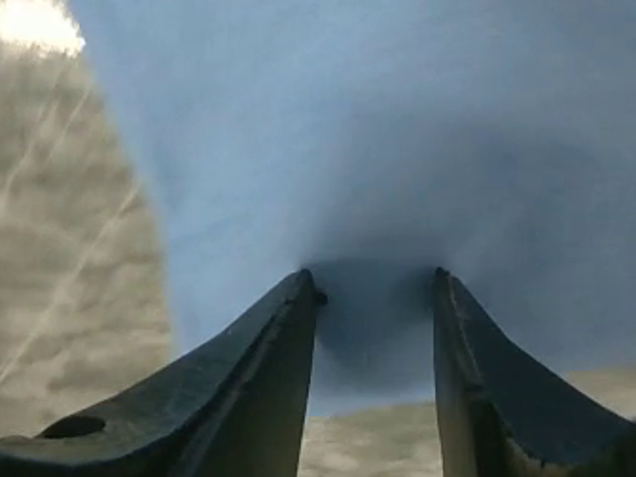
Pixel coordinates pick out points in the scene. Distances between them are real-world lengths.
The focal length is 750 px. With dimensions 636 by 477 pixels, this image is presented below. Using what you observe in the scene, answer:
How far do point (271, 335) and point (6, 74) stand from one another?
0.095 m

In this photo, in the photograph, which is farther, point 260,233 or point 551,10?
point 260,233

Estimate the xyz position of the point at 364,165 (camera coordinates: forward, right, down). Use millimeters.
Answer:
(164, 10, -16)

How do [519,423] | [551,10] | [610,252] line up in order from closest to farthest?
[519,423], [551,10], [610,252]

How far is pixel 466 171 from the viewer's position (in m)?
0.161

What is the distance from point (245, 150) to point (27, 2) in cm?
5.3

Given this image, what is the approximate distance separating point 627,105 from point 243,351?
3.88 inches

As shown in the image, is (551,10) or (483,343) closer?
(483,343)

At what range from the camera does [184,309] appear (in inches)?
7.52

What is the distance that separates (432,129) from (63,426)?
102mm

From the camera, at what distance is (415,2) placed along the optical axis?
0.146 metres

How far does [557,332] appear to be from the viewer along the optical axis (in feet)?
0.589

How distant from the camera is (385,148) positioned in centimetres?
16.1

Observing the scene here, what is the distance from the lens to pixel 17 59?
164 millimetres

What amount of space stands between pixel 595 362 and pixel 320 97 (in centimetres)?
9.7

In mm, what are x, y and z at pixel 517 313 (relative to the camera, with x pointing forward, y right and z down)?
(178, 48, 18)

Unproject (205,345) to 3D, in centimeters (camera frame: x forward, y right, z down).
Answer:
(10.8, -1.6, 1.5)

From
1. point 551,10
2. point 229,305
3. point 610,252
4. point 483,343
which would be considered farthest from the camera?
point 229,305

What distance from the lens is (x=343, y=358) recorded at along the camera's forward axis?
19.1 centimetres

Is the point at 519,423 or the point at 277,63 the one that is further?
the point at 277,63

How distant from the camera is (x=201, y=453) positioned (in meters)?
0.075

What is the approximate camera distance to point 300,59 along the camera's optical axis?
0.507 feet

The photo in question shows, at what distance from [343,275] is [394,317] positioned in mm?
17
